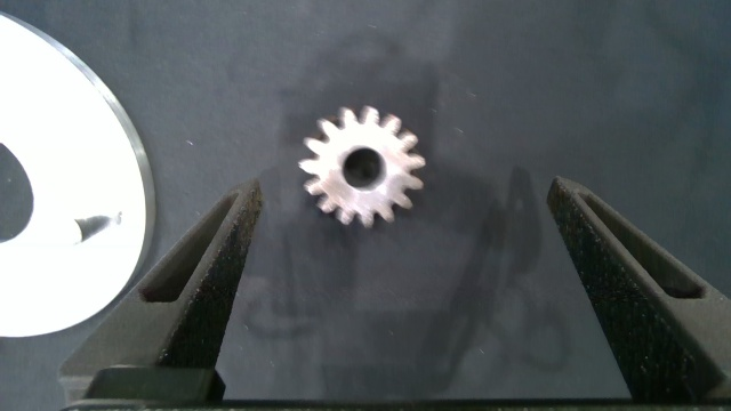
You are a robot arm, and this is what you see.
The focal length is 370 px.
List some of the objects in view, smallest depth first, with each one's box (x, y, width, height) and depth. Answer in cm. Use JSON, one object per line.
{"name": "silver metal gear", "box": [299, 106, 126, 121], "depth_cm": 12.9}
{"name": "white round disc", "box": [0, 14, 155, 323], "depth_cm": 13.4}

